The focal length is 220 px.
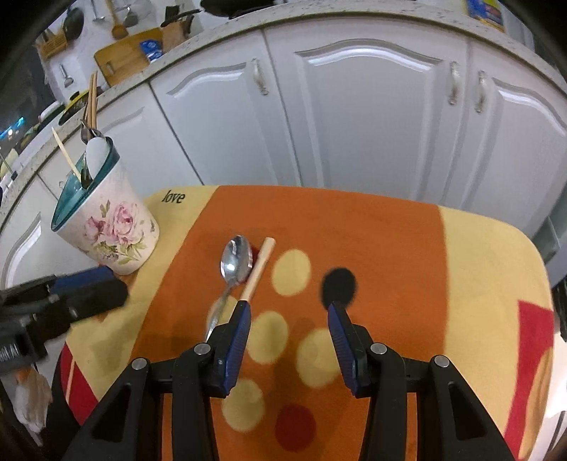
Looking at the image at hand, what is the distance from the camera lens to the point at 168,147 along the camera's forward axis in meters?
0.657

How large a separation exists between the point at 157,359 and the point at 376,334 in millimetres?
182

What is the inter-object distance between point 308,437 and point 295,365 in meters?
0.053

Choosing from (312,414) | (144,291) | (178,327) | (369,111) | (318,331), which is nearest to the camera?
(312,414)

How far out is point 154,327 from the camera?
6.83 inches

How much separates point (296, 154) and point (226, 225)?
18.25 inches

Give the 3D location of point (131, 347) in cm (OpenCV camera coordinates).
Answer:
(-15.5, 9.6, 16.4)

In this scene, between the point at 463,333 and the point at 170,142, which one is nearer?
the point at 463,333

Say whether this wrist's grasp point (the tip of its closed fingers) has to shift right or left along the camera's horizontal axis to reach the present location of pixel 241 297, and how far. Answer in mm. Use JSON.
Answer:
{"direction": "left", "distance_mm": 36}

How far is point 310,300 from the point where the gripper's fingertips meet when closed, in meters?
0.035

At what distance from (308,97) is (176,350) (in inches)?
21.71

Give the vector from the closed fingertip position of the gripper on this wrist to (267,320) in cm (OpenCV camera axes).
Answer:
(-1.4, 1.4, 2.8)

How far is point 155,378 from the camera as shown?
0.203 feet

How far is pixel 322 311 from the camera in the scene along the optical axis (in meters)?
0.152

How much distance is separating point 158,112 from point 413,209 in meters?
0.817

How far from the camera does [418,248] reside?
160mm

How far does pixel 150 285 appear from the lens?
0.204 meters

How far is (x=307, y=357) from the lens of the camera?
0.136 meters

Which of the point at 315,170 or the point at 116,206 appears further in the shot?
the point at 315,170

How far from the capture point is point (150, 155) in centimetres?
59.5

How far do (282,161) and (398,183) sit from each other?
0.355 meters

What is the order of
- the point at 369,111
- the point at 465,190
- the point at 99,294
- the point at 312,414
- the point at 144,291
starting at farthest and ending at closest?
the point at 465,190
the point at 369,111
the point at 144,291
the point at 312,414
the point at 99,294

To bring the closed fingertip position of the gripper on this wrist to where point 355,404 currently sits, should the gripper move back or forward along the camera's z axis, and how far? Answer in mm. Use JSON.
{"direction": "back", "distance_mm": 20}

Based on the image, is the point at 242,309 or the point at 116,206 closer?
the point at 242,309

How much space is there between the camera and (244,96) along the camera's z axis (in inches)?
18.57

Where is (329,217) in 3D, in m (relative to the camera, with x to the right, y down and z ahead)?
(0.041, -0.032, 0.200)

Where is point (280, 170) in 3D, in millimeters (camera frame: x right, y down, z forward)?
(-16, -264, 677)
